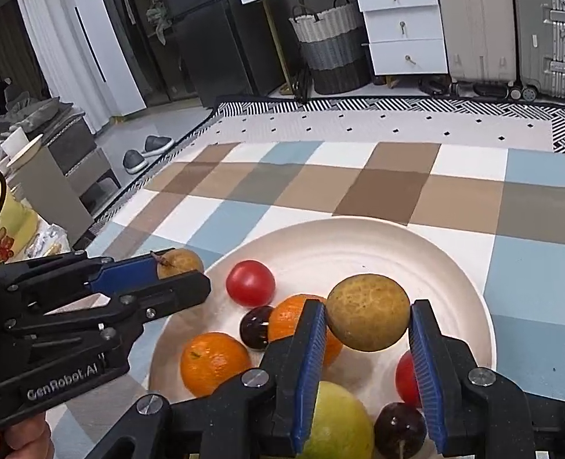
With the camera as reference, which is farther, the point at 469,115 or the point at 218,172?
the point at 469,115

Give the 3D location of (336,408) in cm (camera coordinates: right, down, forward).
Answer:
(2.1, 8.1, 14.5)

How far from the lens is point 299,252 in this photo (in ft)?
0.924

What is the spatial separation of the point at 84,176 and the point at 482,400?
2150 mm

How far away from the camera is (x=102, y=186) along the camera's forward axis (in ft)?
7.242

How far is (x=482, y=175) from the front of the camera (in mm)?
294

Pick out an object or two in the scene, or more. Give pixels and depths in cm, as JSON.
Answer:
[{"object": "round brown fruit", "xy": [368, 314], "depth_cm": 11.3}]

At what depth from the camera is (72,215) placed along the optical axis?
1.382m

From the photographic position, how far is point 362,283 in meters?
0.121

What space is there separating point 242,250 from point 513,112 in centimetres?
144.4

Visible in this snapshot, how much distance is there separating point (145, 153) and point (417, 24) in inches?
74.56

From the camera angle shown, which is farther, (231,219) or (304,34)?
(304,34)

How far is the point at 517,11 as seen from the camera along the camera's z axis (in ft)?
3.400

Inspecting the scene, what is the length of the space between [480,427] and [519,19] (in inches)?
64.82

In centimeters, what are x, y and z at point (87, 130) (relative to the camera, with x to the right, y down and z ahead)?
(-121.8, -57.4, 187.0)

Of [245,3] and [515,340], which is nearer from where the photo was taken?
[515,340]

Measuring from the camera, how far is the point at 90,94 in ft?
11.178

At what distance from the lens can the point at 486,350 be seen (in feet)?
0.515
